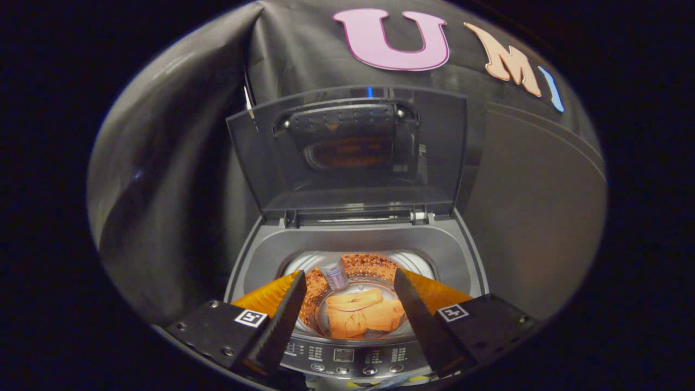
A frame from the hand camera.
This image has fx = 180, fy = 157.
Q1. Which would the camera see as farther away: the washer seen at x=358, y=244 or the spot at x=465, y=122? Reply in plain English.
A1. That would be the washer seen at x=358, y=244.

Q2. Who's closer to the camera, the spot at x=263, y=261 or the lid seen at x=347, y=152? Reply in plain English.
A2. Pretty sure it's the lid seen at x=347, y=152.

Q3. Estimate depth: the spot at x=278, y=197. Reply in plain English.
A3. Around 29.0 cm.

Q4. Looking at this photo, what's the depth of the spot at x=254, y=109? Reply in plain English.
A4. Approximately 18.6 cm.

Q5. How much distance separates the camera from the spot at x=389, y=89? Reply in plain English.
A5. Depth: 16.9 cm.

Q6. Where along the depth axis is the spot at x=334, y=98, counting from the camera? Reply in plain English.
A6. 18.2 cm, roughly.

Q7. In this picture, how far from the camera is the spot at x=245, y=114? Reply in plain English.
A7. Looks like 19.0 cm.

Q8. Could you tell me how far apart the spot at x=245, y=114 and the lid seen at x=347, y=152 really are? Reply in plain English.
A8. approx 16.7 cm

